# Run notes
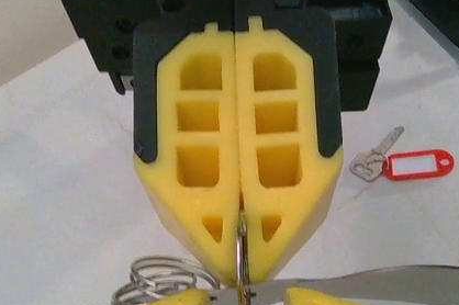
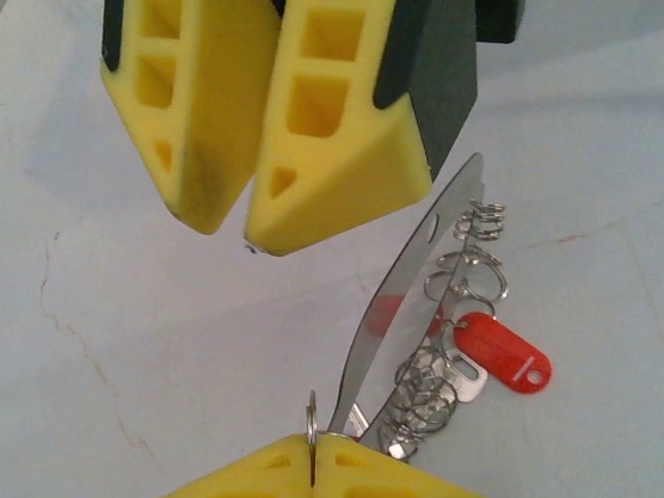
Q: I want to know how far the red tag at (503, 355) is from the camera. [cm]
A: 22.0
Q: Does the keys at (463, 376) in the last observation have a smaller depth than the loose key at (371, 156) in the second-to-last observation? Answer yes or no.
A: yes
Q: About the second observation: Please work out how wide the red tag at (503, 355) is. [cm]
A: 2.2
